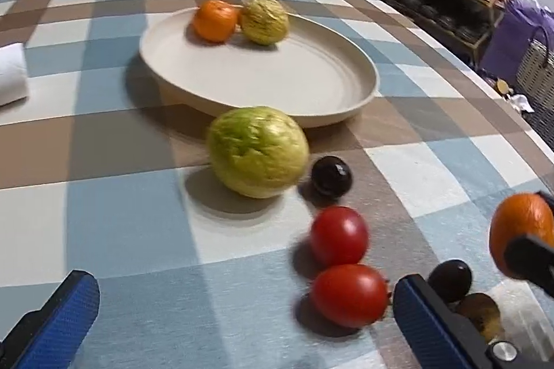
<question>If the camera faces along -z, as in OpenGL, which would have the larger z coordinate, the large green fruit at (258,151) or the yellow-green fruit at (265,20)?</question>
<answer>the large green fruit</answer>
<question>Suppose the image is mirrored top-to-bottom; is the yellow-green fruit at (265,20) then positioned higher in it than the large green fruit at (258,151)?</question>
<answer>no</answer>
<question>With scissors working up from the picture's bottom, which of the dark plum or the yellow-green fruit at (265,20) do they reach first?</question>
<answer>the dark plum</answer>
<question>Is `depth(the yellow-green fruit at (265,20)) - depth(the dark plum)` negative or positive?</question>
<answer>positive</answer>
